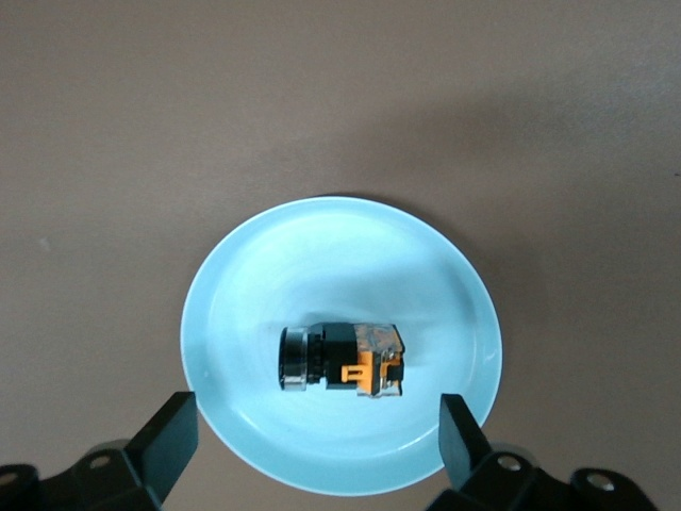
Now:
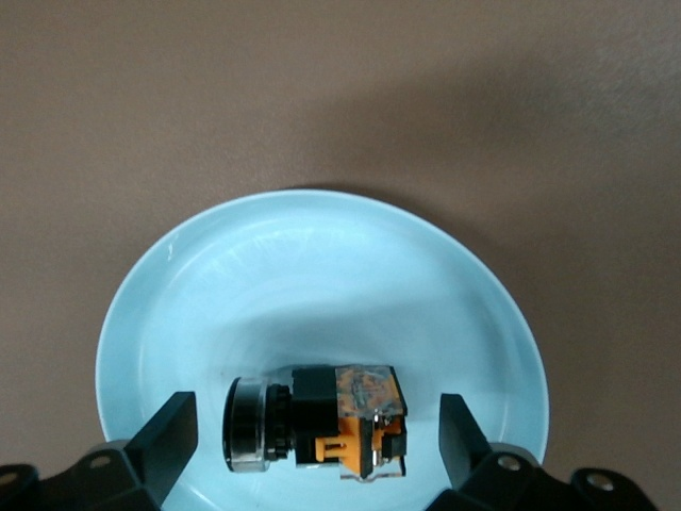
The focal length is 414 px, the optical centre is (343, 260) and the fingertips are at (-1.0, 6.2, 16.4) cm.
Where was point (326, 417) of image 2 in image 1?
[349, 353]
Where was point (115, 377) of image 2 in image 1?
[193, 329]
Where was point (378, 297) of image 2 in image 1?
[385, 272]
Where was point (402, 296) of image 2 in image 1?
[403, 273]
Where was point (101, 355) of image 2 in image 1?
[186, 310]
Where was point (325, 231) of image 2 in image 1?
[349, 226]
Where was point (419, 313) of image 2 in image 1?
[415, 285]
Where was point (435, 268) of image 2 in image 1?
[427, 254]
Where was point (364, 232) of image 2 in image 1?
[378, 227]
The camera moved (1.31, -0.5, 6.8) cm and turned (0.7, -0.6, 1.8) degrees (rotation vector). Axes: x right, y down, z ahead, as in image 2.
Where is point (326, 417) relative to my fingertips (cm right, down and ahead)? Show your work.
Same point in image 1: (349, 353)
Lens distortion: small
Corrected for the turn = (349, 353) rotated by (-0.7, 0.6, -1.8) degrees = (356, 358)
Parallax in y = 358 - 417 = -59 px
Pixels from centre = 358 - 260 = 98 px
Depth = (focal length * move down - pixels from centre * move ahead) / parallax = (414 * (-0.5) - 98 * 6.8) / (-59) = (-207 - 666.4) / (-59) = -873.4 / (-59) = 14.8 cm
Right of the camera = (x - centre x) * depth / focal length = (326 - 343) * 14.8 / 414 = -0.6 cm
Down from the camera = (y - centre y) * depth / focal length = (417 - 260) * 14.8 / 414 = 5.6 cm
From the fingertips = (right, down, depth) - fingertips = (-0.6, 5.6, 14.8) - (-1.0, 6.2, 16.4) = (0.4, -0.6, -1.6) cm
Would closing now pinch that exact spot? yes
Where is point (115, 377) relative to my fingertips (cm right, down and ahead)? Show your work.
Same point in image 1: (193, 329)
Lens distortion: small
Corrected for the turn = (193, 329) rotated by (-0.7, 0.6, -1.8) degrees = (200, 339)
Parallax in x = 200 - 115 = 85 px
Pixels from centre = 200 - 343 = -143 px
Depth = (focal length * move right - pixels from centre * move ahead) / parallax = (414 * 1.31 - (-143) * 6.8) / 85 = (542.34 - (-972.4)) / 85 = 1514.74 / 85 = 17.8 cm
Right of the camera = (x - centre x) * depth / focal length = (115 - 343) * 17.8 / 414 = -9.8 cm
Down from the camera = (y - centre y) * depth / focal length = (377 - 260) * 17.8 / 414 = 5.0 cm
From the fingertips = (right, down, depth) - fingertips = (-9.8, 5.0, 17.8) - (-1.0, 6.2, 16.4) = (-8.8, -1.2, 1.4) cm
Would closing now pinch that exact spot? no
